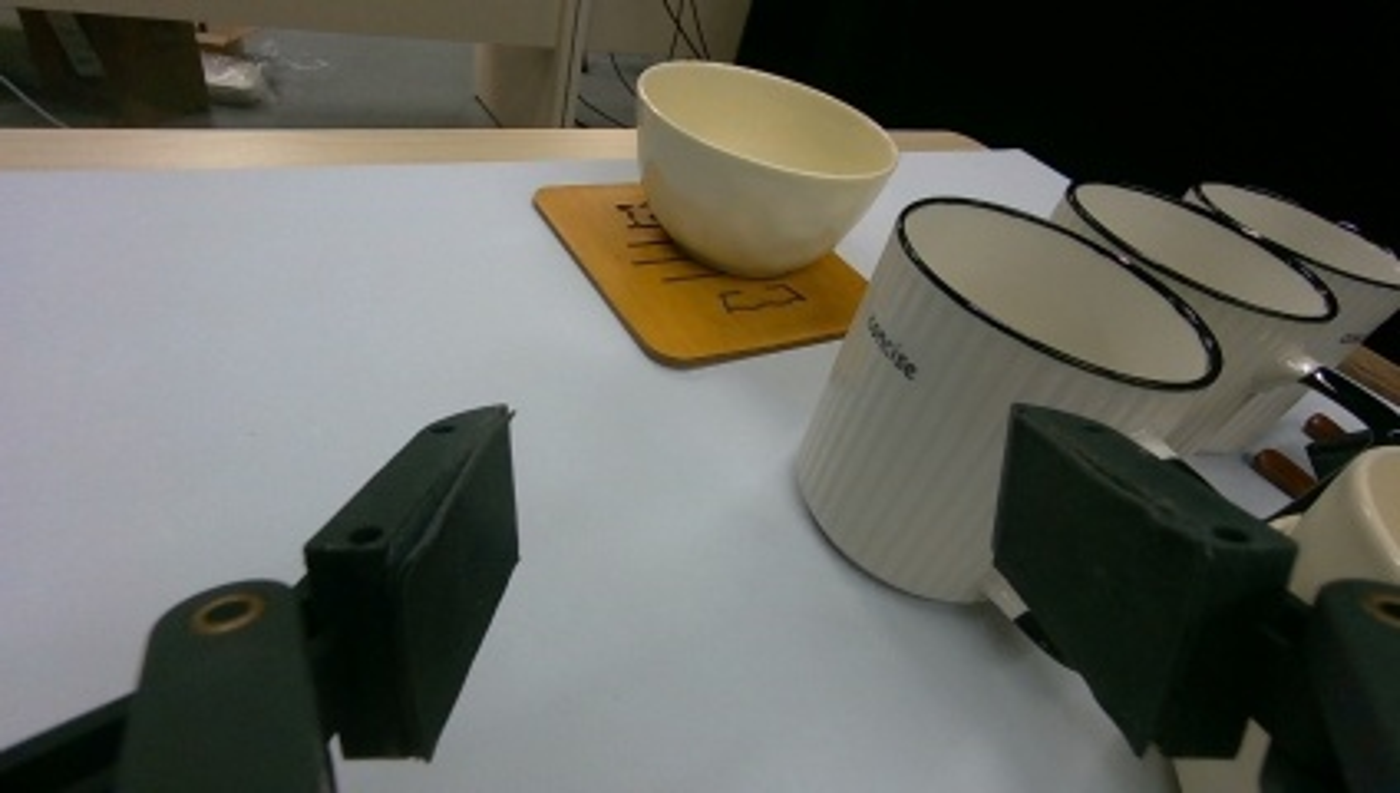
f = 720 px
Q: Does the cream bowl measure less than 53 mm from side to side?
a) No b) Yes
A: a
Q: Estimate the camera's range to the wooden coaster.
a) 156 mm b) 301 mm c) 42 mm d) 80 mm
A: b
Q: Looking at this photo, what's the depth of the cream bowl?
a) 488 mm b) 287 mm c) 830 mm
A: b
